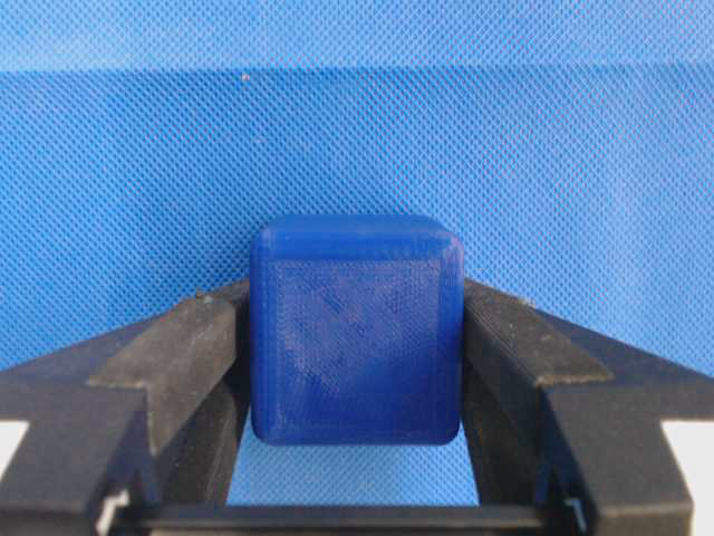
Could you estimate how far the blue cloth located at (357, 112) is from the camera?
0.165 m or so.
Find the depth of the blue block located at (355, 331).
Approximately 0.127 m.
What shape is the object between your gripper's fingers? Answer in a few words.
A cube with rounded corners
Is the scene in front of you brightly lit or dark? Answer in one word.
Bright
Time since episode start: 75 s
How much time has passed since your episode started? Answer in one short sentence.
75 seconds have passed since the episode started.
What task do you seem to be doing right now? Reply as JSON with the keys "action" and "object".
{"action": "grasping", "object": "blue block"}
